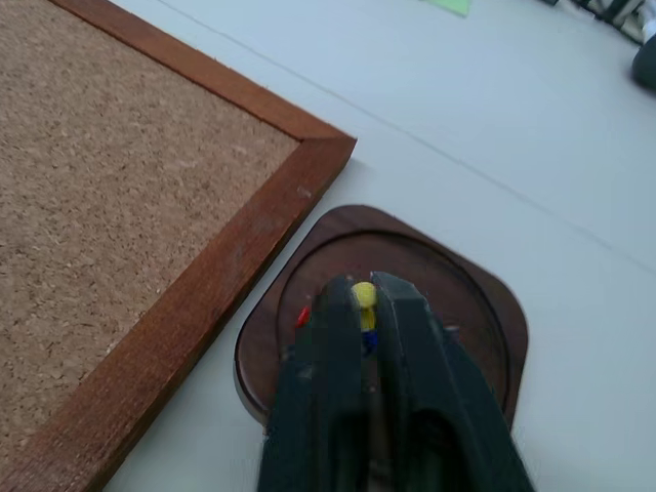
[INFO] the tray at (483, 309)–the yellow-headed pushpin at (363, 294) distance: 3 inches
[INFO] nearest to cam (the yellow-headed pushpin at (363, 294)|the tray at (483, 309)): the yellow-headed pushpin
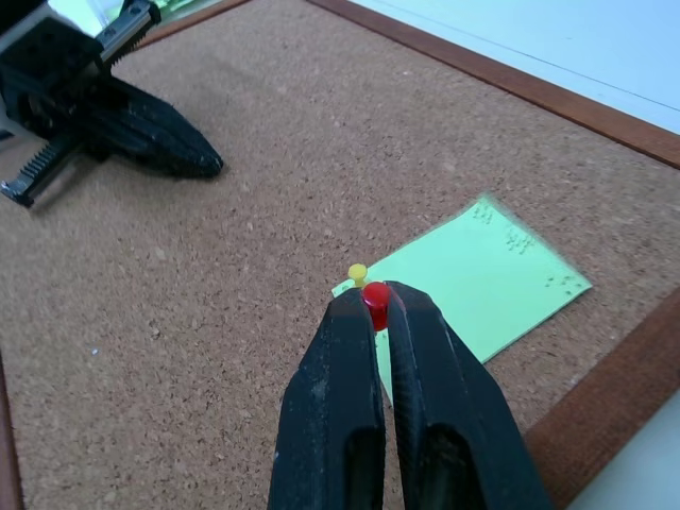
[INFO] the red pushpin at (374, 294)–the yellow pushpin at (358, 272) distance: 2 inches
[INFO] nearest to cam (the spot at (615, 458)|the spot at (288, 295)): the spot at (615, 458)
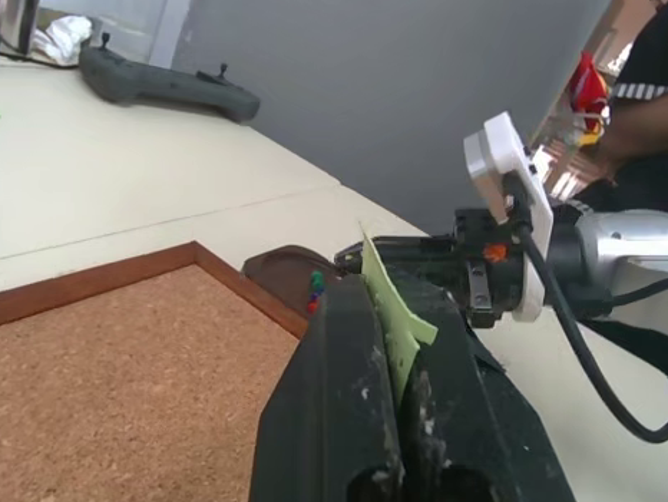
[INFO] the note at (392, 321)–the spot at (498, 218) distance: 9 inches
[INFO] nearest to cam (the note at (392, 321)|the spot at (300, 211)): the note at (392, 321)
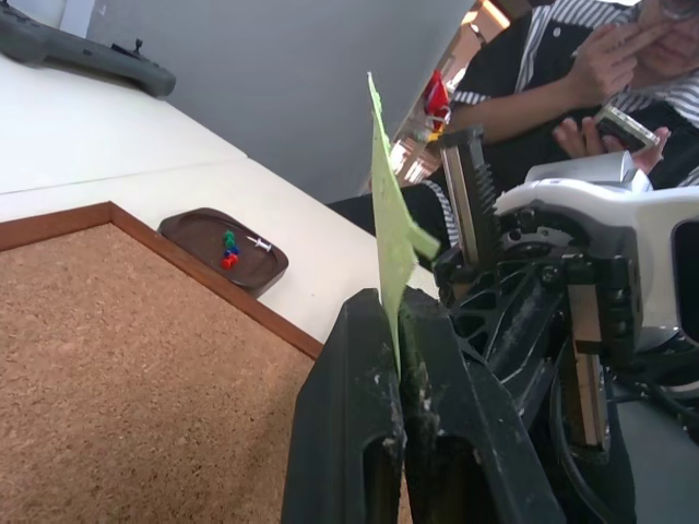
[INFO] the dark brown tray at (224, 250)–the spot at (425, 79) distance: 27 inches
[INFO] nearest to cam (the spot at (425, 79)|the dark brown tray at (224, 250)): the dark brown tray at (224, 250)
